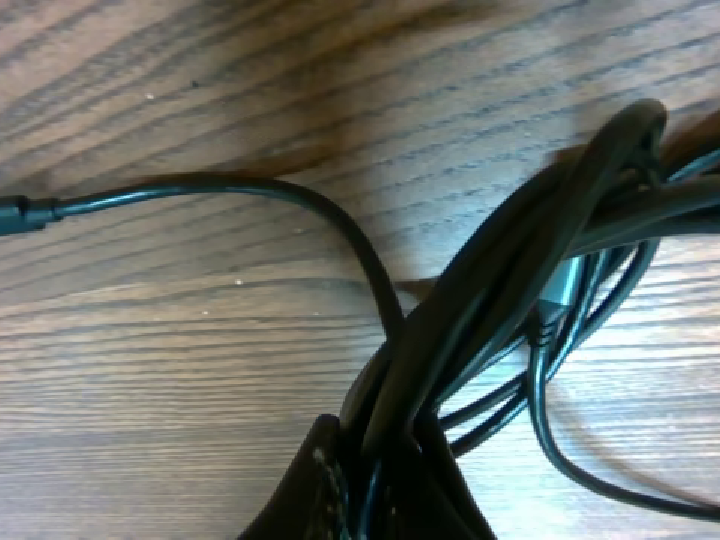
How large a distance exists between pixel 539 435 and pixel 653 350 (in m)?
0.048

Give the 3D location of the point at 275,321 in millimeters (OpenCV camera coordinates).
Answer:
(-28, 17, 162)

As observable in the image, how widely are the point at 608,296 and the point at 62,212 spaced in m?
0.159

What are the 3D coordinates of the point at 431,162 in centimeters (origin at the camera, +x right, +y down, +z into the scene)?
(1.8, -2.7, 12.3)

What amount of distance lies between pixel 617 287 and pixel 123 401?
187 millimetres

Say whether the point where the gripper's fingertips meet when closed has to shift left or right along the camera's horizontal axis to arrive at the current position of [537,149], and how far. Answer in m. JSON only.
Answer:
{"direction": "right", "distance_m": 0.041}

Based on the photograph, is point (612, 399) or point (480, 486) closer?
point (612, 399)

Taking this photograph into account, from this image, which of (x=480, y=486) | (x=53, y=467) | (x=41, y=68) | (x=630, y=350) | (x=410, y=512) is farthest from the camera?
(x=53, y=467)

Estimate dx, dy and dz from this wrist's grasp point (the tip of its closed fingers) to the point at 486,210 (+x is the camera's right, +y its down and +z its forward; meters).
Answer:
(0.032, -0.050, 0.033)

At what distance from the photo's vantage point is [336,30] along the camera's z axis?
10.8 cm

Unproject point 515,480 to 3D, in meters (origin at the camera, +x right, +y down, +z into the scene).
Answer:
(0.064, 0.087, 0.197)

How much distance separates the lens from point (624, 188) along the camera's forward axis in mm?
87

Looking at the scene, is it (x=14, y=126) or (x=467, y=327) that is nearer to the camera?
(x=467, y=327)

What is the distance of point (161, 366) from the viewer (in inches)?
7.23

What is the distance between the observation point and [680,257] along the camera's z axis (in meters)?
0.128

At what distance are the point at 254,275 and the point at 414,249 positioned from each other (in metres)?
0.051

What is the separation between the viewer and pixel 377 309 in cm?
15.3

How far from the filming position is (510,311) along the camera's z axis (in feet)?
0.247

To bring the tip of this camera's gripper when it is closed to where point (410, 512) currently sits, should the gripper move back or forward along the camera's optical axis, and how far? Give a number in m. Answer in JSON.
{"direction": "back", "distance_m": 0.035}

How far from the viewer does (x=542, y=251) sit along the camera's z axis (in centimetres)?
7.6

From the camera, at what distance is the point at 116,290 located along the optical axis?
16.3cm

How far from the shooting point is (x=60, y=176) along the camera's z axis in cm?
14.0

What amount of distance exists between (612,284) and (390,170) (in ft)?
0.229

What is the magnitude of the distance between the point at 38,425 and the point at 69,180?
5.46 inches

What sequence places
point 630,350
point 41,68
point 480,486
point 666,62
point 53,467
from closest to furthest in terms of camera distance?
1. point 666,62
2. point 41,68
3. point 630,350
4. point 480,486
5. point 53,467

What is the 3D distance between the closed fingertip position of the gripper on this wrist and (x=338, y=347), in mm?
71

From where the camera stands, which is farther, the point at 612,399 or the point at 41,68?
the point at 612,399
